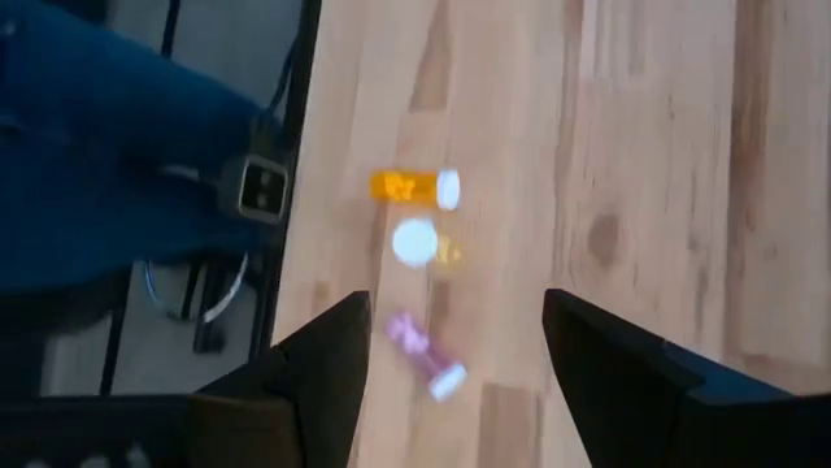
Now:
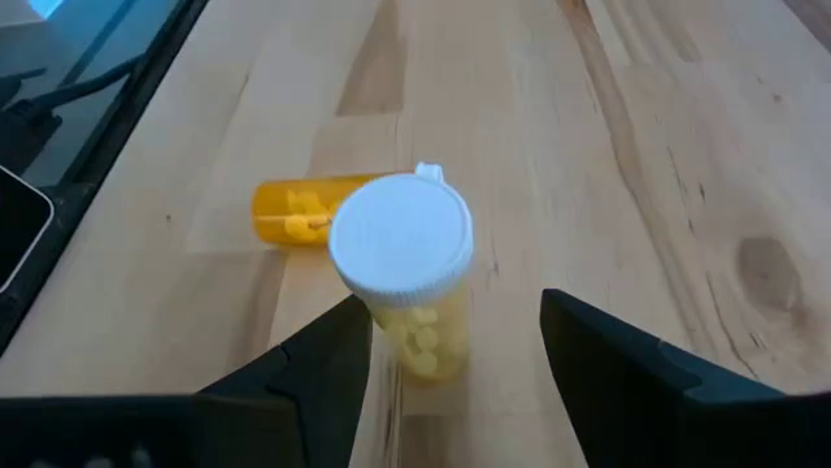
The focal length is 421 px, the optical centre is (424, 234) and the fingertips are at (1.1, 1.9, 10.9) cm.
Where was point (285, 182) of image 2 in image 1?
[383, 169]
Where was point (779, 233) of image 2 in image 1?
[620, 213]
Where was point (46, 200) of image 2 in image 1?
[284, 176]
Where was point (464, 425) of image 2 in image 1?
[457, 285]
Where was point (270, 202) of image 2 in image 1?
[378, 180]
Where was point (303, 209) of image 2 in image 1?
[392, 183]
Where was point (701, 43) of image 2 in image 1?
[650, 55]
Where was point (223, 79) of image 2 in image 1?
[345, 71]
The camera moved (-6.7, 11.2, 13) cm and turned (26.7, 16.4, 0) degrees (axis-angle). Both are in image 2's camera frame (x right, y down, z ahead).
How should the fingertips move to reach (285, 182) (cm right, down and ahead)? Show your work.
In image 1: (383, 169)
Lens distortion: small
Corrected for the turn = (383, 169) rotated by (-26.7, -16.4, 0) degrees = (247, 374)
Parallax in y = 374 - 182 = 192 px
Pixels from centre = 374 - 234 = 140 px
Depth = (focal length · move down - pixels from centre · move ahead) / parallax = (421 · 11.2 - 140 · 13) / 192 = (4715.2 - 1820) / 192 = 2895.2 / 192 = 15.1 cm
Right of the camera = (x - centre x) · depth / focal length = (285 - 424) · 15.1 / 421 = -5.0 cm
Down from the camera = (y - centre y) · depth / focal length = (182 - 234) · 15.1 / 421 = -1.9 cm
From the fingertips = (right, down, depth) - fingertips = (-5.0, -1.9, 15.1) - (1.1, 1.9, 10.9) = (-6.1, -3.8, 4.2) cm
Would closing now pinch that exact spot? no
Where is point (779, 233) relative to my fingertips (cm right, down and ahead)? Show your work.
In image 1: (620, 213)
Lens distortion: small
Corrected for the turn = (620, 213) rotated by (-26.7, -16.4, 0) degrees = (496, 414)
Parallax in x = 496 - 779 = -283 px
Pixels from centre = 496 - 424 = 72 px
Depth = (focal length · move right - pixels from centre · move ahead) / parallax = (421 · (-6.7) - 72 · 13) / (-283) = (-2820.7 - 936) / (-283) = -3756.7 / (-283) = 13.3 cm
Right of the camera ≈ 11.4 cm
Down from the camera ≈ 0.0 cm
From the fingertips = (right, down, depth) - fingertips = (11.4, 0.0, 13.3) - (1.1, 1.9, 10.9) = (10.3, -1.9, 2.4) cm
Would closing now pinch that exact spot? no
